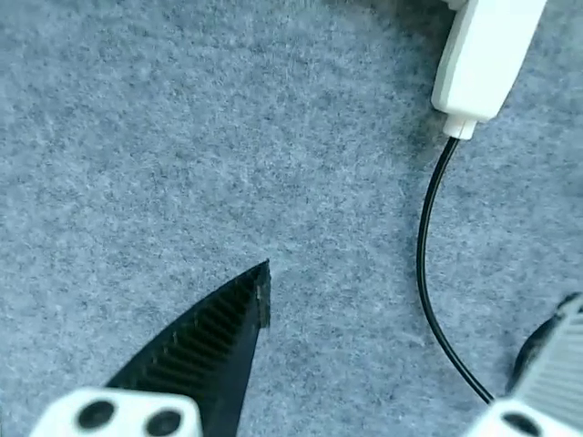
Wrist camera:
Need to know the nearer one: the white plug located at column 487, row 55 or the spot at pixel column 40, row 389. Answer: white plug located at column 487, row 55
I'm wondering how far the spot at pixel column 449, row 408 is from the white plug located at column 487, row 55. Answer in cm. Answer: 15.3
depth of the spot at pixel column 524, row 13
Answer in cm. Answer: 12.0
How long would a straight line from the spot at pixel column 240, row 260 to the spot at pixel column 137, row 189 be? Answer in cm. Answer: 5.5
What distance separates the spot at pixel column 297, row 269 from the camera? Answer in cm. Answer: 18.2
I need the actual distance from the spot at pixel column 40, row 389 to the spot at pixel column 193, row 198, not the on-screen one. Answer in cm. Answer: 14.1
I'd like the distance from the camera to the spot at pixel column 240, row 260. Answer in cm. Answer: 18.5
Looking at this photo, what's the depth of the spot at pixel column 193, row 198? Answer in cm. Answer: 17.9
